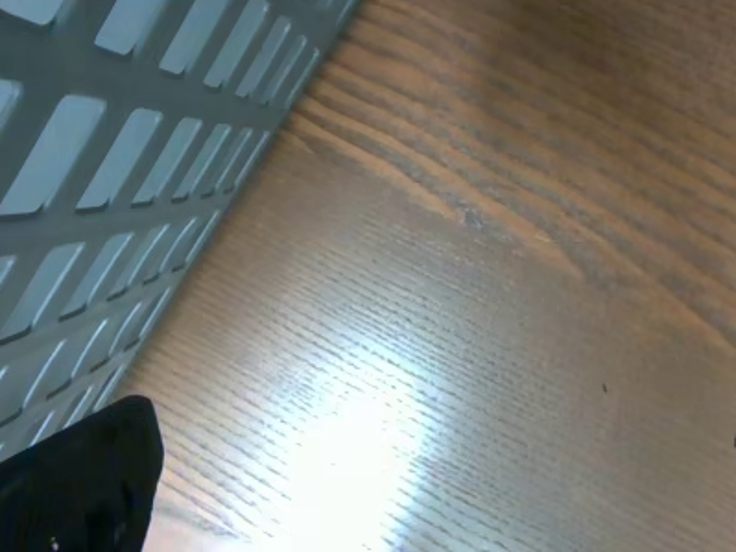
Prompt: Along the line the hand is pointing, how far ahead of the fingertips does the grey basket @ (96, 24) lie in inches? Digits only.
Response: 2

Prompt: Camera frame question: should the TCP go up or down to point at the grey basket?
Response: up

Prompt: gripper to the grey basket: go left or go right?
Response: left

